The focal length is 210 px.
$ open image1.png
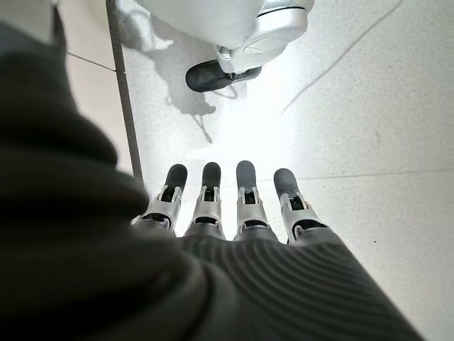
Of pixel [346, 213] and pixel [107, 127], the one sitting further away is pixel [346, 213].
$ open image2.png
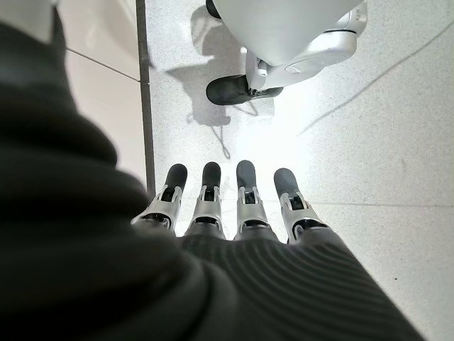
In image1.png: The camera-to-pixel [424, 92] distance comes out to 0.487 meters.
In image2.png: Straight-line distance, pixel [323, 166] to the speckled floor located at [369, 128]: 0.129 meters.
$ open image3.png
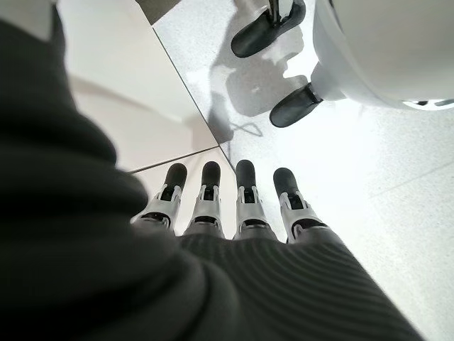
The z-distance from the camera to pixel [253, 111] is 0.552 meters.
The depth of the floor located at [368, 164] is 0.503 meters.
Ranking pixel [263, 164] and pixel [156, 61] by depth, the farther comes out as pixel [263, 164].
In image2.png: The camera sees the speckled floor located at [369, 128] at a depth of 0.492 meters.
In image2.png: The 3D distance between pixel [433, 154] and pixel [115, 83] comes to 0.709 meters.
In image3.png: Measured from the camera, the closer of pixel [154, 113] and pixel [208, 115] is pixel [154, 113].
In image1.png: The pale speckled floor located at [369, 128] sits 0.524 meters from the camera.
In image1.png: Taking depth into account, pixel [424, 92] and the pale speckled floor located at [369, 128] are 0.142 meters apart.
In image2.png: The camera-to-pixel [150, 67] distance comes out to 0.542 meters.
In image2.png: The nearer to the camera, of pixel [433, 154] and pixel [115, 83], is pixel [115, 83].
